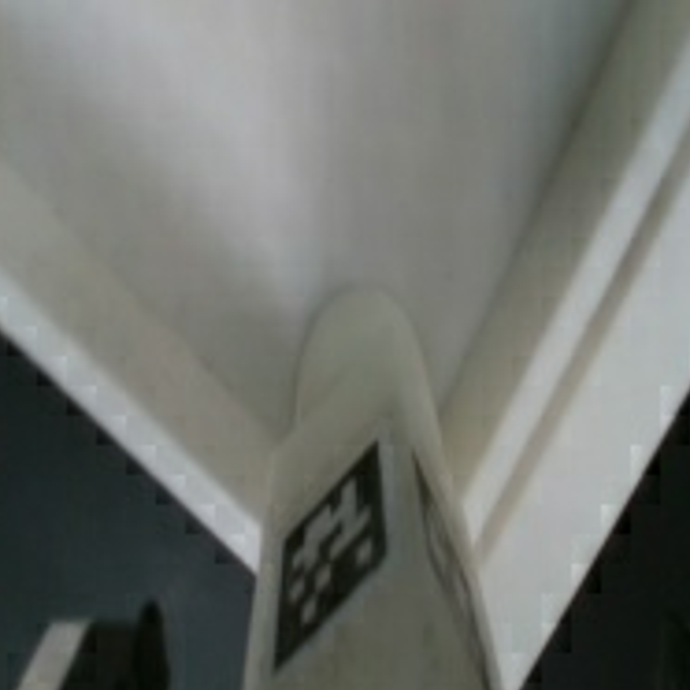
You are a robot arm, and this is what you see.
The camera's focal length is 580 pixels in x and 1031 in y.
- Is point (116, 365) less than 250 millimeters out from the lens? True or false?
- True
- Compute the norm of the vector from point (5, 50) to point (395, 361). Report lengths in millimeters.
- About 94 millimeters apart.
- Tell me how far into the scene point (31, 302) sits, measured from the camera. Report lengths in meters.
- Estimated at 0.118 meters.
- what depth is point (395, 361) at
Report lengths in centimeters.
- I'd say 11.7 centimeters.
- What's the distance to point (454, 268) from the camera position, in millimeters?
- Approximately 144 millimeters.
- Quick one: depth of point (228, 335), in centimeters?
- Depth: 14.7 centimeters.
